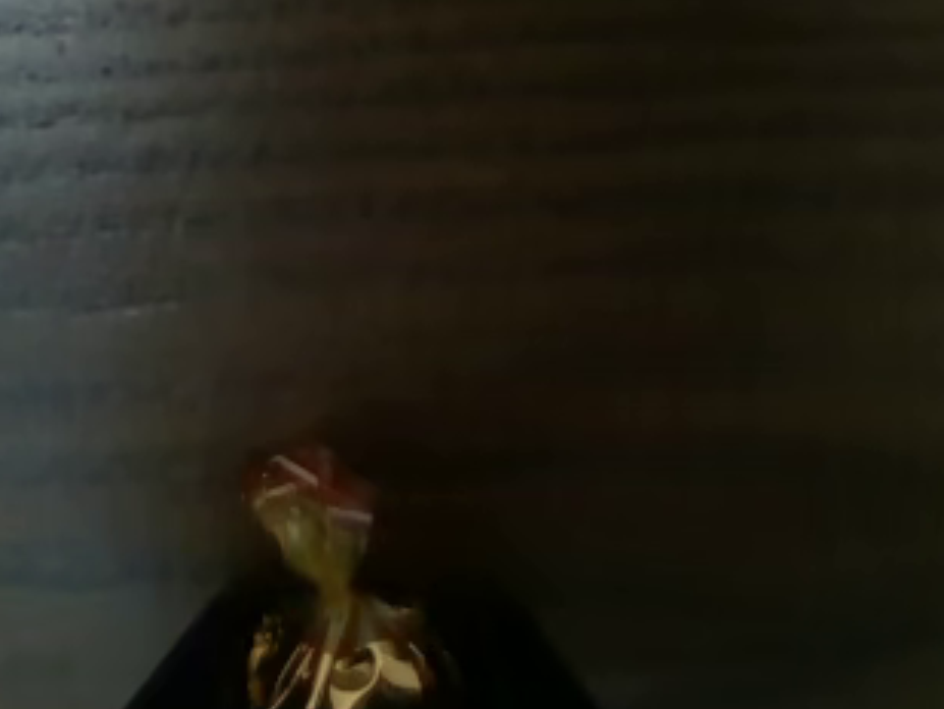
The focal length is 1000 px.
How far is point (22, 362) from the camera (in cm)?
8.7
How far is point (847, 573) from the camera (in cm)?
9.4
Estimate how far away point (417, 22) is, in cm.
7.8
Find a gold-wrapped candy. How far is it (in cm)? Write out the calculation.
Position in the image: (358, 704)
Opposite edges: (255, 644), (429, 633)
Apparent size = √((429 - 255)² + (644 - 633)²) = 174 px
Physical size ≈ 1.5 cm
Depth = focal length · physical size / apparent size = 1000 · 1.5 / 174 = 8.6 cm
